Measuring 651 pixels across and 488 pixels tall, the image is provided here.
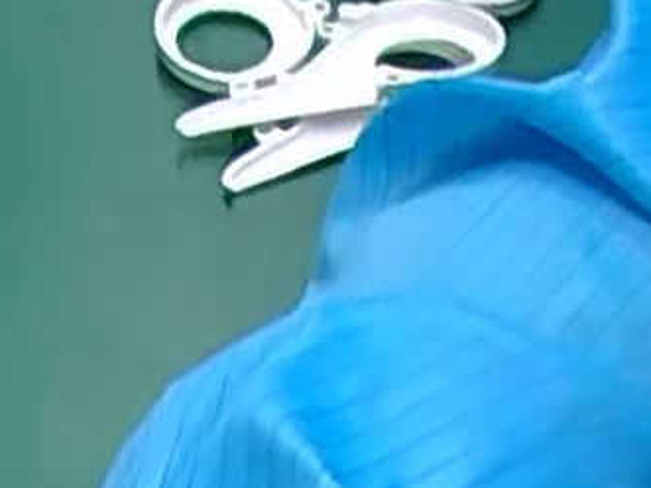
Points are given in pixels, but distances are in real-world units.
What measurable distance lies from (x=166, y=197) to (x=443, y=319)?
0.509 ft

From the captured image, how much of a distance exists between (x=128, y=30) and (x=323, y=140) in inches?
3.07

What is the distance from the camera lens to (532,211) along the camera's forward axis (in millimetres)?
290

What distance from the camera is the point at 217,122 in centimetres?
41.2

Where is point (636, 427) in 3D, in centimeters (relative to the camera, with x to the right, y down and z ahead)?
(5.5, 3.3, 27.4)

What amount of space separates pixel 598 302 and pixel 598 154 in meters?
0.030

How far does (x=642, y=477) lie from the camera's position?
0.276 metres

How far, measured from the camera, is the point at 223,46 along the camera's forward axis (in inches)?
17.65

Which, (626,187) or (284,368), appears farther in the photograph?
(626,187)

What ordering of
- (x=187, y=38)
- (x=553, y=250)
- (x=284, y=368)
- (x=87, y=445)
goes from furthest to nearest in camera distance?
1. (x=187, y=38)
2. (x=87, y=445)
3. (x=553, y=250)
4. (x=284, y=368)

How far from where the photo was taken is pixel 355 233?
1.104ft

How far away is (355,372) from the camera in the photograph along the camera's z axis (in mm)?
259

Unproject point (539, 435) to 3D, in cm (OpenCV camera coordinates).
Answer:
(3.7, 3.3, 26.4)

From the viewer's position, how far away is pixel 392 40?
0.444 m

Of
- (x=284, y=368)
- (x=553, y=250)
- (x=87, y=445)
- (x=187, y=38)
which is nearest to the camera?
(x=284, y=368)

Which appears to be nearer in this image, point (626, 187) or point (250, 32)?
point (626, 187)

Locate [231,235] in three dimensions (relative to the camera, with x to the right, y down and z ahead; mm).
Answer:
(-24, -2, 396)

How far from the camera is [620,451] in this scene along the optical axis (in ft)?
0.890

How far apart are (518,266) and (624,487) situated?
43mm

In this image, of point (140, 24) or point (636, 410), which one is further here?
point (140, 24)

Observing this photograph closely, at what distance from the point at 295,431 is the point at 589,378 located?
0.061 meters

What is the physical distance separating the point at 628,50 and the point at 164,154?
0.159 meters

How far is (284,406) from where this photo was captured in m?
0.246
